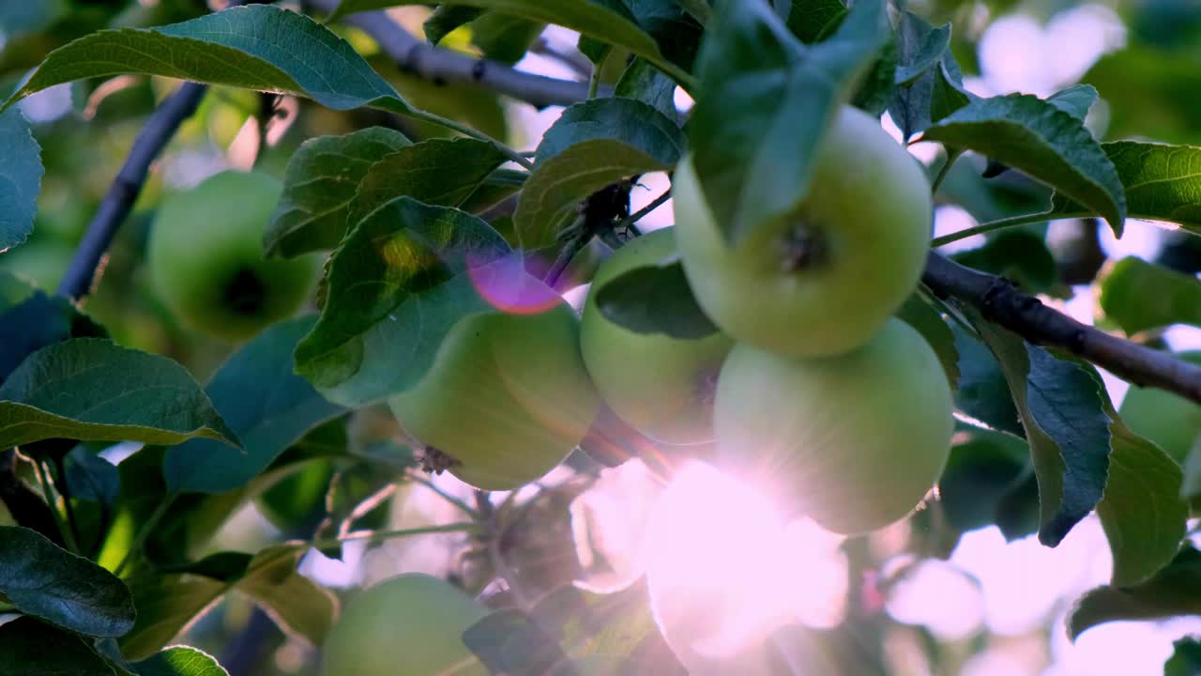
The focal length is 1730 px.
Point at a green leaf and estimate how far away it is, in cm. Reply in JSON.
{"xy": [1056, 428], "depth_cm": 51.5}
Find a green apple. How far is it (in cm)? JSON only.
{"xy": [814, 247], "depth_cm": 42.7}
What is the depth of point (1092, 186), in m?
0.464
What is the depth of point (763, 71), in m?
0.414
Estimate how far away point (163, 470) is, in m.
0.744
